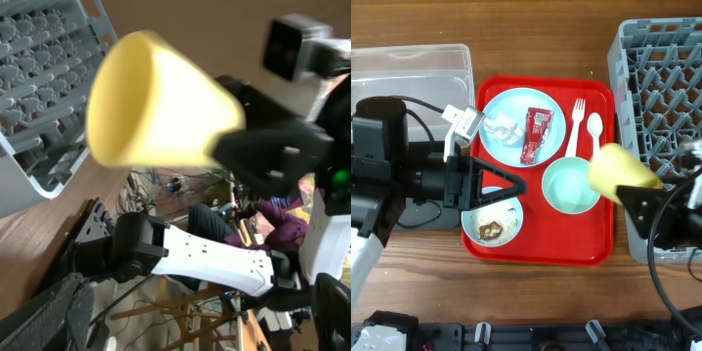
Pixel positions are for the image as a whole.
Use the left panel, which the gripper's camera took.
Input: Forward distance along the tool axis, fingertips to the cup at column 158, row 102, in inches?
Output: Around 3.5 in to go.
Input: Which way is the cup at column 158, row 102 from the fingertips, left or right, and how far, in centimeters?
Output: Approximately 2.2 cm to the left.
